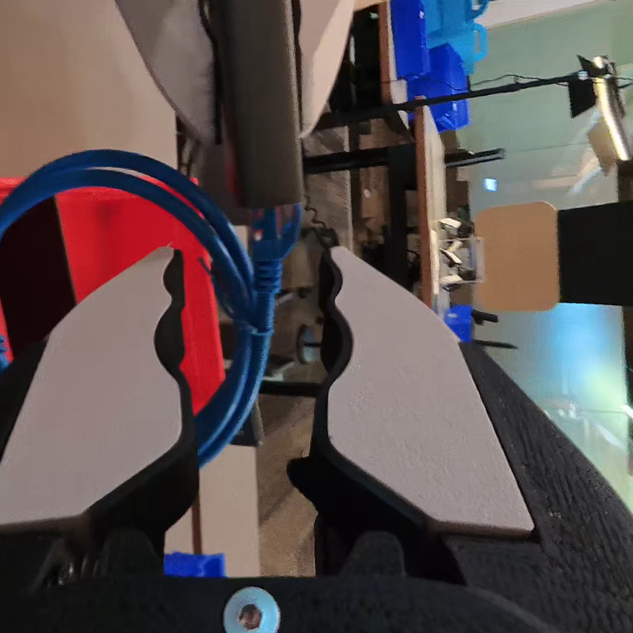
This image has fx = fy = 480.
Where along the depth axis is pixel (397, 124), counting from the camera?
Approx. 6.5 ft

Where along the depth axis is pixel (423, 95), counting from the camera?
Approx. 6.7 ft

Where along the depth axis is pixel (396, 205), counting from the camera?
Approx. 5.8 ft

Where along the depth axis is pixel (442, 86), counting from the camera?
Approx. 6.5 ft

Where along the depth axis is pixel (296, 208), counting from the camera?
Approx. 0.4 ft

